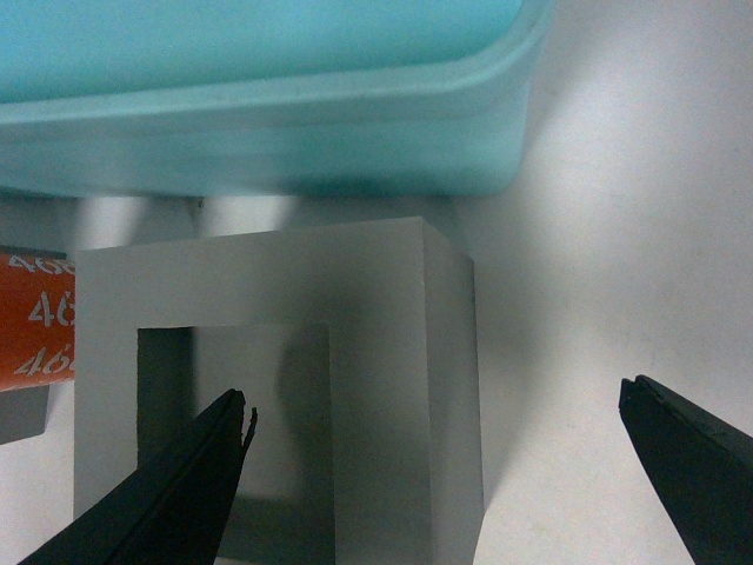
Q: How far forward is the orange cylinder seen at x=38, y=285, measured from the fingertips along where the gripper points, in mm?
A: 52mm
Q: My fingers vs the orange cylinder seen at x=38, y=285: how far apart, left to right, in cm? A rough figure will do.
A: 12cm to the left
